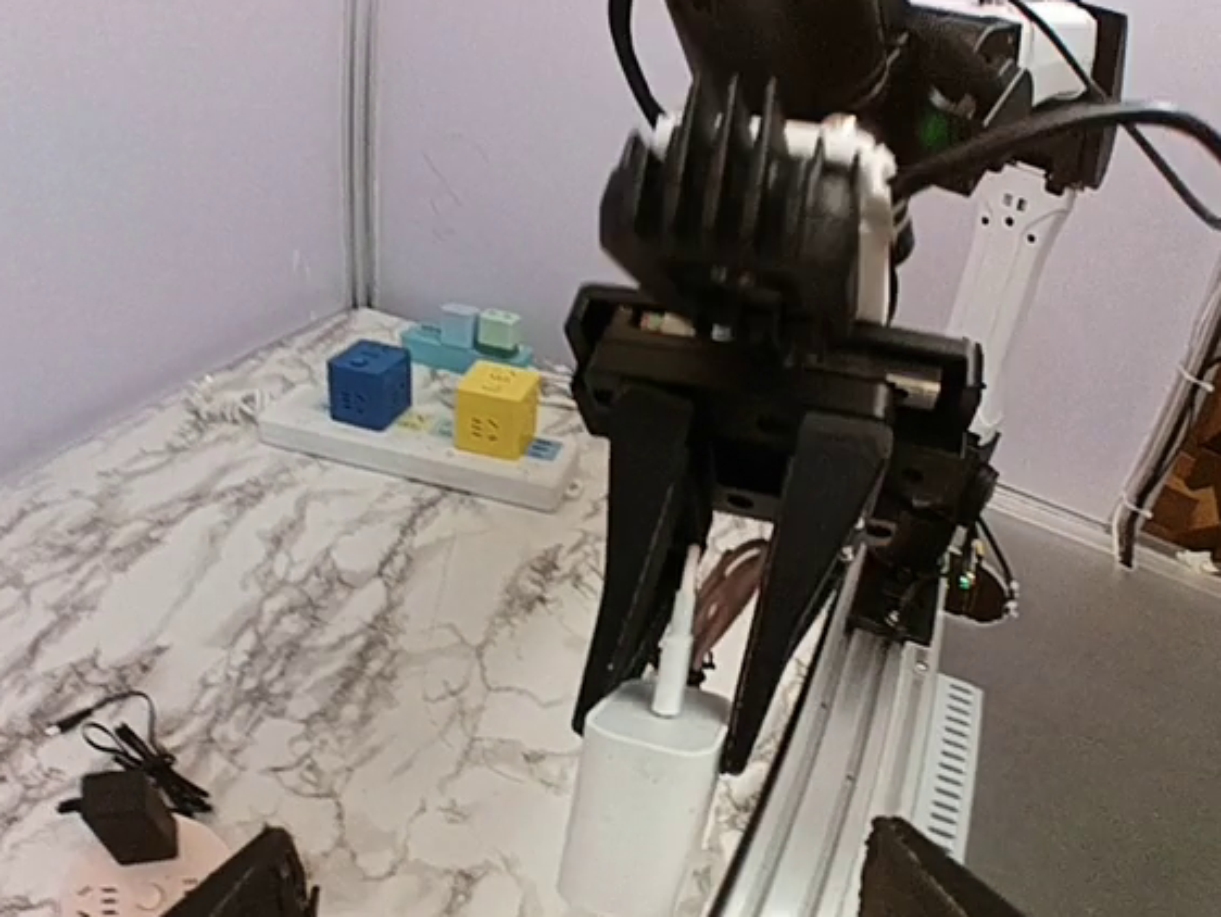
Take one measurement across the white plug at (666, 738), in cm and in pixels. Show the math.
Real size: about 2.7 cm
Edges: (584, 723), (719, 749)
Apparent size = sqrt((719 - 584)^2 + (749 - 723)^2) = 137 px
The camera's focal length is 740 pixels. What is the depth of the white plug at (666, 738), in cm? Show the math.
Depth = focal length * real size / apparent size = 740 * 2.7 / 137 = 14.6 cm
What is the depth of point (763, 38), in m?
0.153
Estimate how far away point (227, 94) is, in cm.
68.1
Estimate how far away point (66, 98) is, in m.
0.514
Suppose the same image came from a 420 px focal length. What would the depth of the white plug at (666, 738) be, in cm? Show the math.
Depth = focal length * real size / apparent size = 420 * 2.7 / 137 = 8.3 cm
